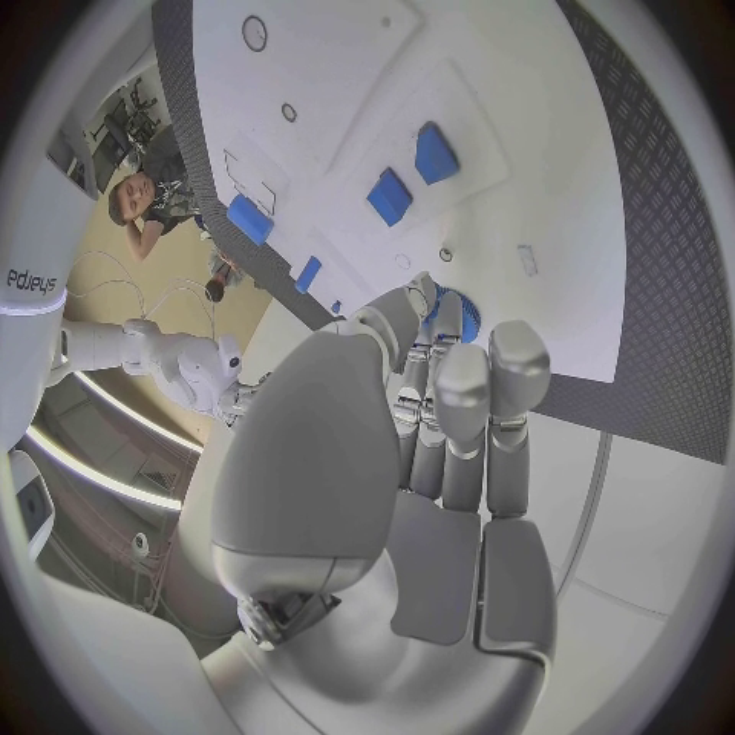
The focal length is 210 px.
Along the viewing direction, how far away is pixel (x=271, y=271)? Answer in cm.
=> 43.3 cm.
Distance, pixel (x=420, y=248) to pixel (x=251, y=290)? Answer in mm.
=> 2613 mm.
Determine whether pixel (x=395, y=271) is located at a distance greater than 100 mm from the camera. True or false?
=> True.
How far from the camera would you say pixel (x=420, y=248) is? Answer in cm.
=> 14.9 cm.
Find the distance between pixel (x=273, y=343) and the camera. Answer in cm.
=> 130.9 cm.
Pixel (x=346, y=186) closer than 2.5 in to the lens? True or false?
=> False.
